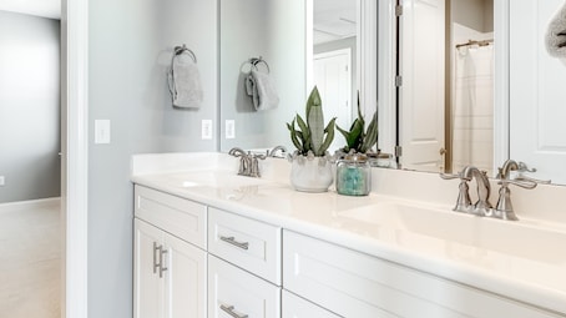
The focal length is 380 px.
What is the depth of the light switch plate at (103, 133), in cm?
167.4
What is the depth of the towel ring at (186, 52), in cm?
192.0
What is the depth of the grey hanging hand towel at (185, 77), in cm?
187.5
